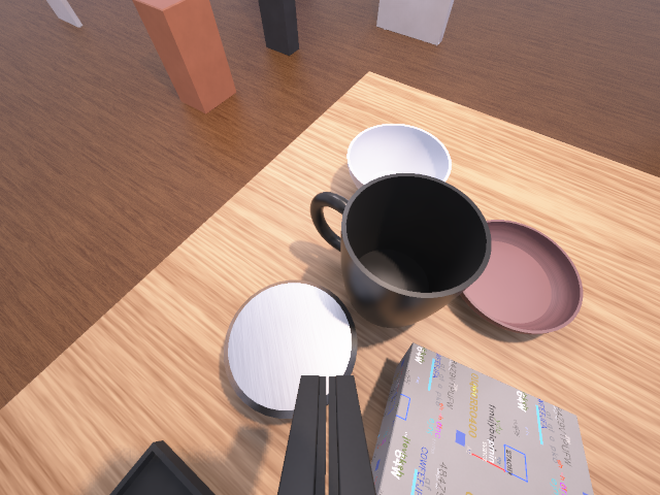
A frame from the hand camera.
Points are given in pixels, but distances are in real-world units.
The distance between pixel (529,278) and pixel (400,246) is 106 mm.
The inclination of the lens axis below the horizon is 60°.
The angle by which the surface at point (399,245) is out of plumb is 10°.
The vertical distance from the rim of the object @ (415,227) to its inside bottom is 83 mm.
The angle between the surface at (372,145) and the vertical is 25°.
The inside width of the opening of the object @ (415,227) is 77 mm.
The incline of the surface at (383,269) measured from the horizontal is 0°.
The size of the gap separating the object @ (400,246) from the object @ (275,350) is 7 mm.
